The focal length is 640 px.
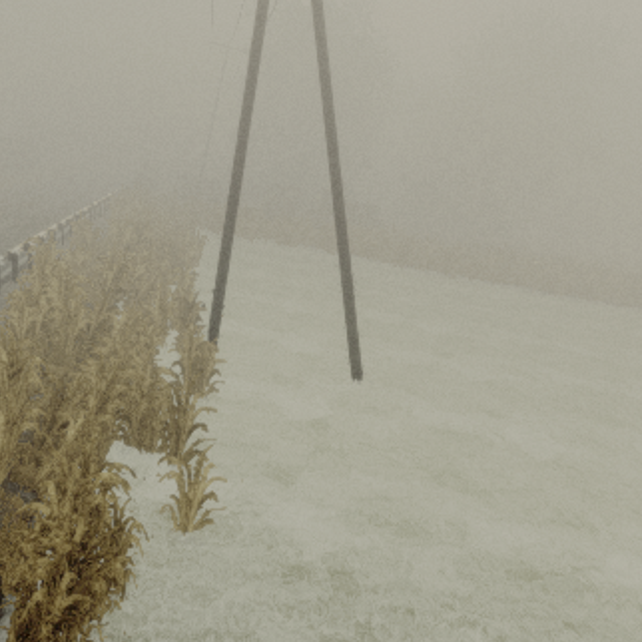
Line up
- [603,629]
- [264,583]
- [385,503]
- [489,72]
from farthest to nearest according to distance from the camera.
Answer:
[489,72] → [385,503] → [603,629] → [264,583]

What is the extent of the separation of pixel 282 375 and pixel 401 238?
23991mm

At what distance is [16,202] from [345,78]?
29.2 m

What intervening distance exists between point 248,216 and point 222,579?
114 ft

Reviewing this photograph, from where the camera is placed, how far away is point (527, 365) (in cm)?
2278

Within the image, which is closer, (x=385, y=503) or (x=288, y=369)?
(x=385, y=503)

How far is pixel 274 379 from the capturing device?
656 inches

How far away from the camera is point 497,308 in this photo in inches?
1335

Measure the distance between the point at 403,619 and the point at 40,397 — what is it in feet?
24.4

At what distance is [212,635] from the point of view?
6.82 m

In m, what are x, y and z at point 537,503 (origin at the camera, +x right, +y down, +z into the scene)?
(4.00, 3.50, 12.32)

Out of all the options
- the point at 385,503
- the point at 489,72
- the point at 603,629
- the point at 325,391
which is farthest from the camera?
the point at 489,72

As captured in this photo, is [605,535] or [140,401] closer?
[140,401]

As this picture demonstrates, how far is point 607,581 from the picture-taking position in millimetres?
10067

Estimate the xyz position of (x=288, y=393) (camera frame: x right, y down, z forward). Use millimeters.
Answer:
(-867, 1861, 15753)

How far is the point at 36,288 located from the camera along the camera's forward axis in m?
13.7

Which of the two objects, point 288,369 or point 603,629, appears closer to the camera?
point 603,629
